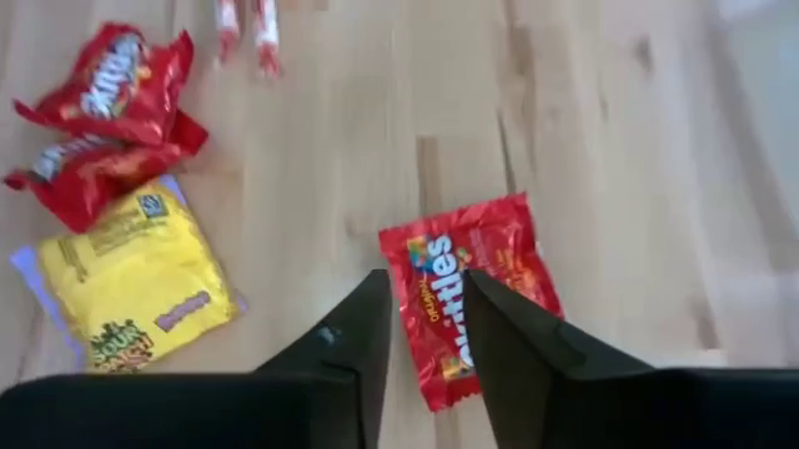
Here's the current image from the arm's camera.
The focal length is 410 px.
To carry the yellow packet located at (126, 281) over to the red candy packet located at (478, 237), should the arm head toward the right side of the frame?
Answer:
Yes.
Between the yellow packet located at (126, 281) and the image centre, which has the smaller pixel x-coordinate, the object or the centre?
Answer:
The object.
